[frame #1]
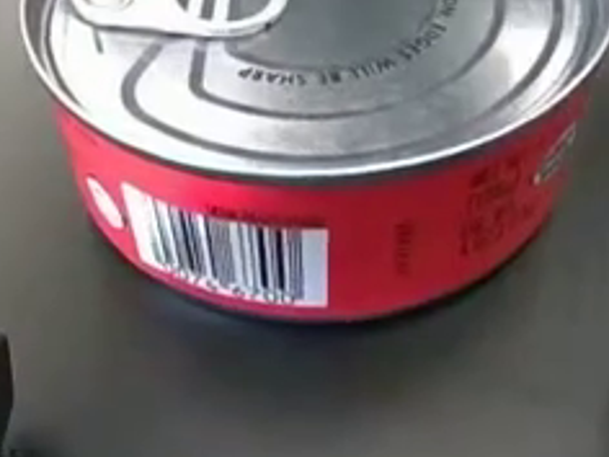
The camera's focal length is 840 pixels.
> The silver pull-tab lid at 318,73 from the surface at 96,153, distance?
approximately 3.1 cm
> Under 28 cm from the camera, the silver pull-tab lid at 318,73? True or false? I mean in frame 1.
true
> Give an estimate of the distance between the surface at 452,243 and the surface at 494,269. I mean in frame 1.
approximately 1.8 cm
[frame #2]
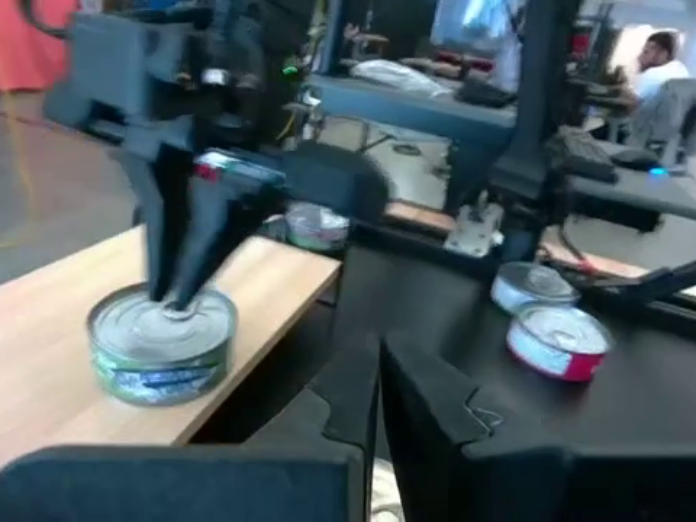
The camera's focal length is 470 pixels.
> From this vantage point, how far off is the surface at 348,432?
approximately 6.0 cm
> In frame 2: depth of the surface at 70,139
approximately 347.4 cm
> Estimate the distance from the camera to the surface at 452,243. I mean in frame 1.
approximately 11.2 cm
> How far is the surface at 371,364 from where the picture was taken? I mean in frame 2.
approximately 8.4 cm
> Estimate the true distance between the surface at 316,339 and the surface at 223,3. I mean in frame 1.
approximately 5.0 cm
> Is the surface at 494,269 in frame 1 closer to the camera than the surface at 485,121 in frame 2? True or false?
true
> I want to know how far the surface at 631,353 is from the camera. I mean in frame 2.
approximately 48.1 cm
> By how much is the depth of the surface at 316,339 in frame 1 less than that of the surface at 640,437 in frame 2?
25.4 cm
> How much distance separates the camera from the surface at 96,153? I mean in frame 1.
approximately 10.8 cm
